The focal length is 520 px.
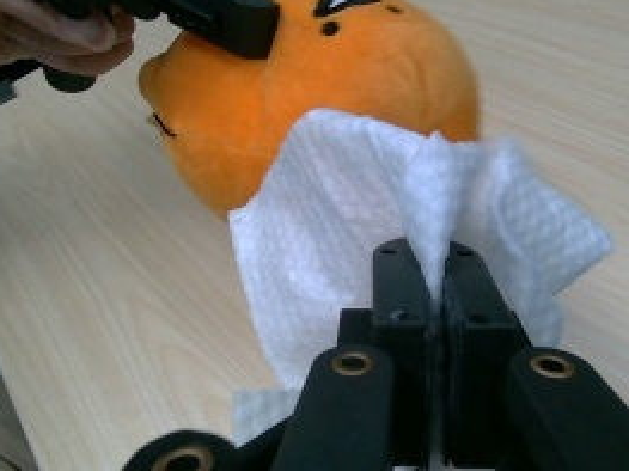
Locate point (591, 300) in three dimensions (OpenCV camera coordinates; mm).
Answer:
(114, 27, 203)

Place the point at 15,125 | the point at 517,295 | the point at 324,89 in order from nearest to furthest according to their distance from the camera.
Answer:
the point at 517,295, the point at 324,89, the point at 15,125

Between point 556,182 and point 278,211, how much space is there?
17.7cm

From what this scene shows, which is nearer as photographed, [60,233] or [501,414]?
[501,414]

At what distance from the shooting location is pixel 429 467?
3.11 inches

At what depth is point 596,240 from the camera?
0.336 feet

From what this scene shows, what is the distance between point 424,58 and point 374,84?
0.062ft

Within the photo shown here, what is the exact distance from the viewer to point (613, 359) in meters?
0.184

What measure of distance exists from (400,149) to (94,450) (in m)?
0.196

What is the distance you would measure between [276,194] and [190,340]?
14.1 centimetres

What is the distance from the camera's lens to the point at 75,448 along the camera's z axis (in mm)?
231

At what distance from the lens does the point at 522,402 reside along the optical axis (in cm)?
6.0

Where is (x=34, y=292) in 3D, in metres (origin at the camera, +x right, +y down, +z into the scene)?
(-0.156, 0.032, 0.309)

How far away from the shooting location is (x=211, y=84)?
195mm

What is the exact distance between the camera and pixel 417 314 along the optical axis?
0.248 feet

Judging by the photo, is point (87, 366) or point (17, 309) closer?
point (87, 366)

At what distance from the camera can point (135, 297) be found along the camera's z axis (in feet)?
0.925

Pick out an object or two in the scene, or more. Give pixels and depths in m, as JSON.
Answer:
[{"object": "plush", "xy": [355, 63], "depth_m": 0.164}, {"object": "wipe", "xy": [343, 218], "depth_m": 0.121}]
